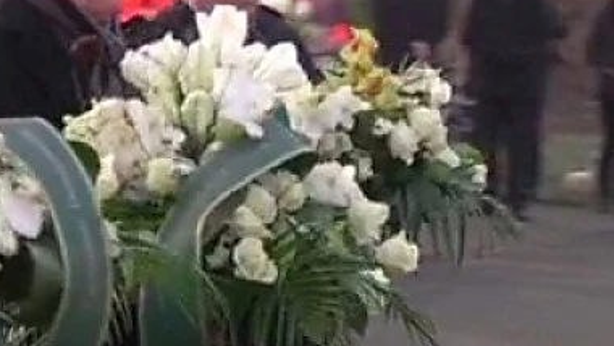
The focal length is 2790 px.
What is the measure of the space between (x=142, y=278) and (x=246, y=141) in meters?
0.48

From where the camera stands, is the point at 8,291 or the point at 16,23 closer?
the point at 8,291

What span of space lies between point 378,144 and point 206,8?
3.74 feet

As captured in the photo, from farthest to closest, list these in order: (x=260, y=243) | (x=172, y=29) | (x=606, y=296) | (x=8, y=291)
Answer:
(x=606, y=296)
(x=172, y=29)
(x=260, y=243)
(x=8, y=291)

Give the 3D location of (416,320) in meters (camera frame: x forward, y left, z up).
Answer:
(4.64, -0.18, -0.25)

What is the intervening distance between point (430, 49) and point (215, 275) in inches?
533

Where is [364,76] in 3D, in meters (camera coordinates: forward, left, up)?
(5.72, -0.12, 0.20)

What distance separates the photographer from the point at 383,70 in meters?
5.85

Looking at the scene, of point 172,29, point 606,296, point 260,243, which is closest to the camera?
point 260,243

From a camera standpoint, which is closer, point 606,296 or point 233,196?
point 233,196

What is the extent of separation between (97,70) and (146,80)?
15.4 inches

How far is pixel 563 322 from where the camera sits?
13.1 m

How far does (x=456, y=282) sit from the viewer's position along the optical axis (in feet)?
47.0

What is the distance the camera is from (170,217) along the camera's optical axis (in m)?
4.31

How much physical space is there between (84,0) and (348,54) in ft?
3.01

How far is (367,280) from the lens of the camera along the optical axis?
4400 millimetres

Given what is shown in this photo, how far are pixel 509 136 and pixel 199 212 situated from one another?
13.6 metres

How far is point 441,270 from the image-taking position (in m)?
14.2

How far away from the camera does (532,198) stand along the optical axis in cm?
1819

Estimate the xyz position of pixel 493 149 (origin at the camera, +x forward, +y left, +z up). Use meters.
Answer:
(17.84, -1.19, 0.15)

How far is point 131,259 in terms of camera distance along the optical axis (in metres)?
4.10

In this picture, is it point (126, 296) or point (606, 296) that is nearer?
point (126, 296)

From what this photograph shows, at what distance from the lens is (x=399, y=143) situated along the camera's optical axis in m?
5.56
